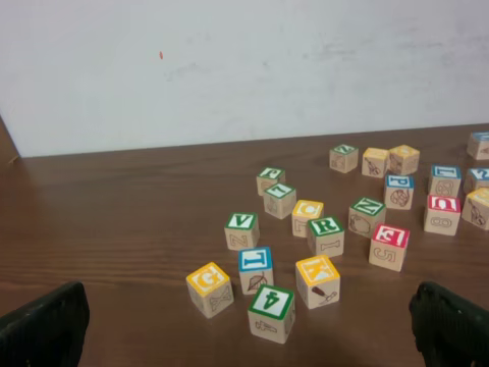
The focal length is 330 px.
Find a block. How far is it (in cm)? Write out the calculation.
Position in the image: (209, 281)
Opposite edges: (198, 270), (224, 309)
Apparent span = sqrt((224 - 198)^2 + (309 - 270)^2) = 47 px
Physical span: about 4.2 cm
Depth = focal length * physical span / apparent span = 330 * 4.2 / 47 = 29.5 cm
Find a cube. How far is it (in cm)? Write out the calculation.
Position in the image: (272, 310)
Opposite edges: (264, 337), (280, 288)
Apparent span = sqrt((280 - 264)^2 + (337 - 288)^2) = 52 px
Physical span: about 4.1 cm
Depth = focal length * physical span / apparent span = 330 * 4.1 / 52 = 26.0 cm
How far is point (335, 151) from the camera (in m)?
0.482
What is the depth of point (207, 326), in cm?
28.7
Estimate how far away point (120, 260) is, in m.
0.374
